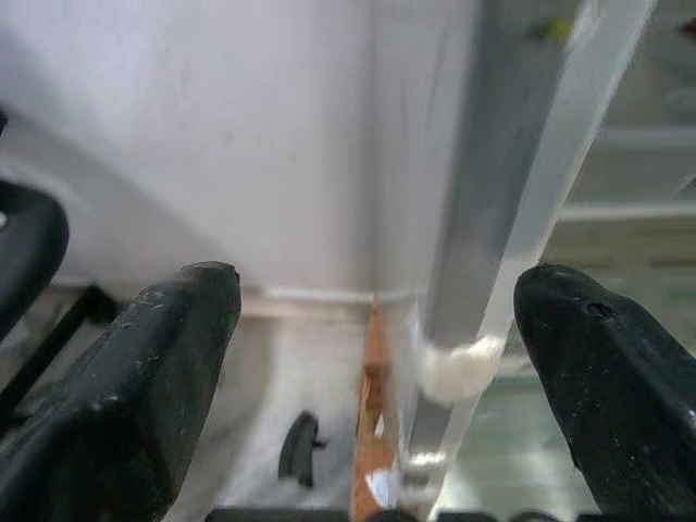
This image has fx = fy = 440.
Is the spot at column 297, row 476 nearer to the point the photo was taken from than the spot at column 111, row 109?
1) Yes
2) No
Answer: 2
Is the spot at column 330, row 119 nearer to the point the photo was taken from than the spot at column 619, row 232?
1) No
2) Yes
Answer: 1
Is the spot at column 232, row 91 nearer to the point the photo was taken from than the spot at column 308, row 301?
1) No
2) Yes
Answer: 2
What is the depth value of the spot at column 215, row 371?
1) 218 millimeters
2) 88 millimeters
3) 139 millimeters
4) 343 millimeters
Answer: 2
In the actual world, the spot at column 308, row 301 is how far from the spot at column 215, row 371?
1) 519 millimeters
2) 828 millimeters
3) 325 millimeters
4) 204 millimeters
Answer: 2
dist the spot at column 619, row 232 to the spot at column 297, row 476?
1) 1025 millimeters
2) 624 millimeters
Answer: 2
